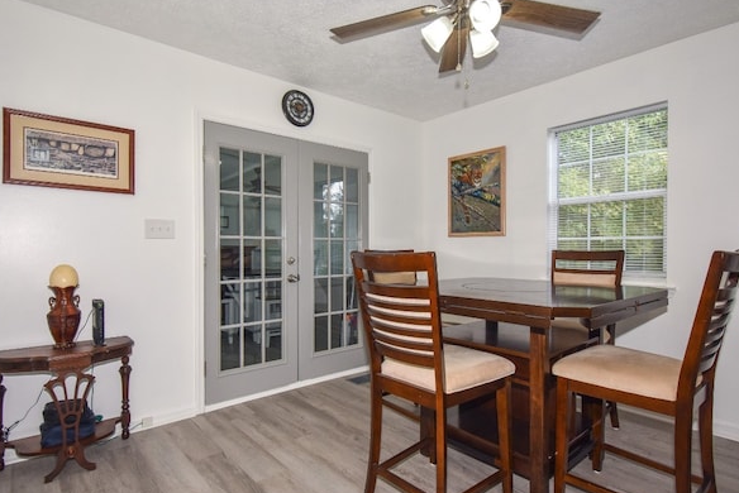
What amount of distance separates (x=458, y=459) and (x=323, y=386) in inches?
59.4

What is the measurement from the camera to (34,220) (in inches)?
92.1

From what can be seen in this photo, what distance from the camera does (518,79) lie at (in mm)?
3335

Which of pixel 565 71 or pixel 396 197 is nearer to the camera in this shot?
pixel 565 71

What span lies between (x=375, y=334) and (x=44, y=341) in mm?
1960

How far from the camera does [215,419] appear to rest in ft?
9.21

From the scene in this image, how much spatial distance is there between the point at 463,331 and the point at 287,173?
76.9 inches

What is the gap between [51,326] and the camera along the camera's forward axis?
2210mm

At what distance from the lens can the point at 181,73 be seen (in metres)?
2.86

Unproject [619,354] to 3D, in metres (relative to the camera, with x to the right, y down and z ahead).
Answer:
(1.08, 0.47, 1.76)

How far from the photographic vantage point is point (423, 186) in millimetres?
4475

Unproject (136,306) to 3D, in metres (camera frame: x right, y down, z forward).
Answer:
(-1.50, 0.39, 2.65)

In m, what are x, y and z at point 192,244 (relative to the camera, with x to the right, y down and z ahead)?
(-1.23, -0.01, 2.89)

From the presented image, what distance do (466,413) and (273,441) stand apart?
1154 mm

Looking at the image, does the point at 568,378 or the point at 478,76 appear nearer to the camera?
the point at 568,378

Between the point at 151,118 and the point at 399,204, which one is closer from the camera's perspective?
the point at 151,118

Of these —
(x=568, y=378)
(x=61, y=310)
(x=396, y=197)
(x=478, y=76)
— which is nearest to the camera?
(x=568, y=378)

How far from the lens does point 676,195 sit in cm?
273

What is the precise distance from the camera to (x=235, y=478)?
6.79 ft

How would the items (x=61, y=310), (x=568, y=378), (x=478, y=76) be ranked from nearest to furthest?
(x=568, y=378) < (x=61, y=310) < (x=478, y=76)

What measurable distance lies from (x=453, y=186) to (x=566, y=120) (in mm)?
1192

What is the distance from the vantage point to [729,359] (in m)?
2.52

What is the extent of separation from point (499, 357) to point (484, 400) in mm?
706
